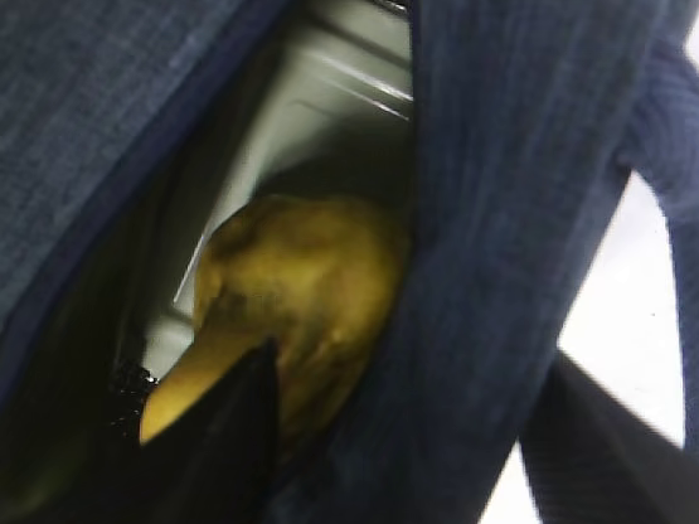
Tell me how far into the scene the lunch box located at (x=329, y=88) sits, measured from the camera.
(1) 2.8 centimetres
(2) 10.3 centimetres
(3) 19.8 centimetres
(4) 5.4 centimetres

3

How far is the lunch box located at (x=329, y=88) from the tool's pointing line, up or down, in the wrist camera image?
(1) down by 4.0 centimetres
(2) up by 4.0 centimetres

2

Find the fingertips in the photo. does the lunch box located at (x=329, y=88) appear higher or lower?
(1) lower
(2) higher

2

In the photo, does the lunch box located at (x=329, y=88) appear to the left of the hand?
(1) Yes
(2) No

1

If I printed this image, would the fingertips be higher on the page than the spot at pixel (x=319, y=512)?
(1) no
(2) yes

2

